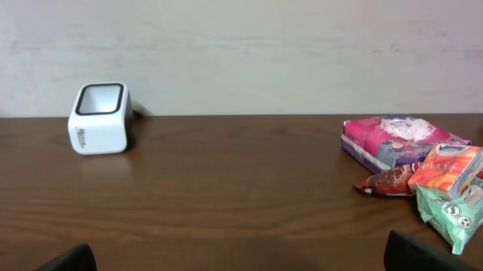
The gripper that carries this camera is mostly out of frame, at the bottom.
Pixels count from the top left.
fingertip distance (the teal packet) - 31.8 cm
